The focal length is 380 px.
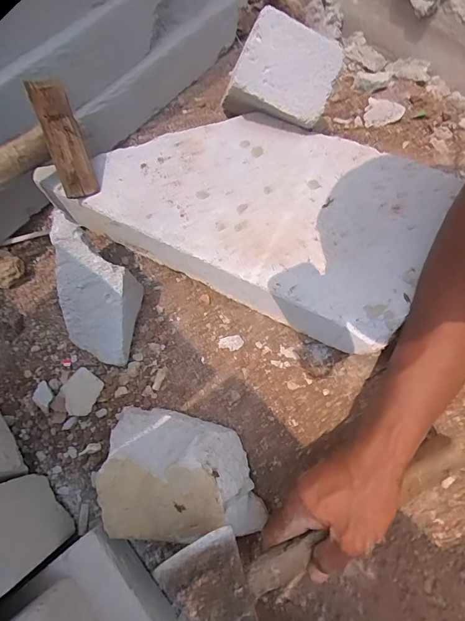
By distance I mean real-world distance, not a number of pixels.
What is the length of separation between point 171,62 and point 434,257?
0.405 m

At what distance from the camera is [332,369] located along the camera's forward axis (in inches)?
17.78

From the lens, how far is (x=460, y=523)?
403 millimetres

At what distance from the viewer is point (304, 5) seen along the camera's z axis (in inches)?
25.10

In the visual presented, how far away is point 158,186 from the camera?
40.1 centimetres

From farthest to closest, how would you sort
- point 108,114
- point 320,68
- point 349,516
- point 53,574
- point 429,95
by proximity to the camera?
point 429,95
point 108,114
point 320,68
point 53,574
point 349,516

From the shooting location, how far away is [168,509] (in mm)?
339

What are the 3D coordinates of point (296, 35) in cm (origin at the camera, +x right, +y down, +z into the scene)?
(6.0, -25.8, 35.4)

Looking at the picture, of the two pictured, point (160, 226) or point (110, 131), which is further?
point (110, 131)

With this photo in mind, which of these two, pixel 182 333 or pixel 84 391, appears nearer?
pixel 84 391

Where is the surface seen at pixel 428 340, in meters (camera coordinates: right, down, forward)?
(0.155, 0.024, 0.298)

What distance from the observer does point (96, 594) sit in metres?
0.313

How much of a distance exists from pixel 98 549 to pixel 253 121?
0.450 meters

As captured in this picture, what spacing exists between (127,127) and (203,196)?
19.4cm

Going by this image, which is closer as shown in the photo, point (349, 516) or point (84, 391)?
point (349, 516)

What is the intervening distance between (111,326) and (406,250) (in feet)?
1.004

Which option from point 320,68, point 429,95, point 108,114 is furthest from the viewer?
point 429,95

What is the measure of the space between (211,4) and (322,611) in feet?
2.334

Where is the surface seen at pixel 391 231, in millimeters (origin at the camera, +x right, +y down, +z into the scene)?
(154, -76, 364)

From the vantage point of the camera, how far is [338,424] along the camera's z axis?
43.2cm

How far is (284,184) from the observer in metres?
0.390

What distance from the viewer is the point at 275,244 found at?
368 mm

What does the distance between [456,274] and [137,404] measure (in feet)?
1.121
